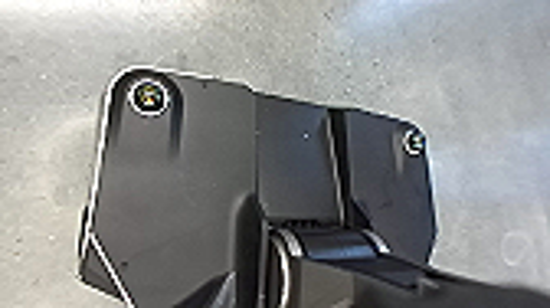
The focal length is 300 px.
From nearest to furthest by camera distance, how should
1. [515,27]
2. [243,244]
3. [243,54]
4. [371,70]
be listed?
[243,244], [243,54], [371,70], [515,27]

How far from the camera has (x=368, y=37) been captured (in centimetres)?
104.7

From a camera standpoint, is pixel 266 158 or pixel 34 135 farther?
pixel 34 135

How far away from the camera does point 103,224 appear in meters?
0.39

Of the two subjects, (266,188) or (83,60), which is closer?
(266,188)

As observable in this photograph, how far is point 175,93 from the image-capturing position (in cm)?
45.5

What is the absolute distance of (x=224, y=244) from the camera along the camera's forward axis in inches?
17.07

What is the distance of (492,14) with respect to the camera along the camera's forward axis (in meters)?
1.40

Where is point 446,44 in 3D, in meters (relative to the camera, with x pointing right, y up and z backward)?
(0.714, 0.457, -1.232)

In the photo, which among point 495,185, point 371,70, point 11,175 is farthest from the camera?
point 495,185

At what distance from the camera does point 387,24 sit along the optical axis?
110.1cm

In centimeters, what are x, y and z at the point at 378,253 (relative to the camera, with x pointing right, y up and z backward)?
(15.5, -15.0, -44.6)

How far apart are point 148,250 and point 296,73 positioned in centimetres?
67.6

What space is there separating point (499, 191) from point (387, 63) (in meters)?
0.75

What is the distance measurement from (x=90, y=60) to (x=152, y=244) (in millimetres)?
528

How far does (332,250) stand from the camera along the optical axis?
415 millimetres

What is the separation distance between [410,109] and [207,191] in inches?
36.19

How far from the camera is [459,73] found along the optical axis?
4.094ft

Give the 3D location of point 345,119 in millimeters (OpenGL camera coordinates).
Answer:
(144, 71, -609)

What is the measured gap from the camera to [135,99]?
16.62 inches

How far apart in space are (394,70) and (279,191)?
31.34 inches

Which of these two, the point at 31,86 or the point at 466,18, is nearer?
the point at 31,86

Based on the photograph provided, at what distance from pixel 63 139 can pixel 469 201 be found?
136.8 cm
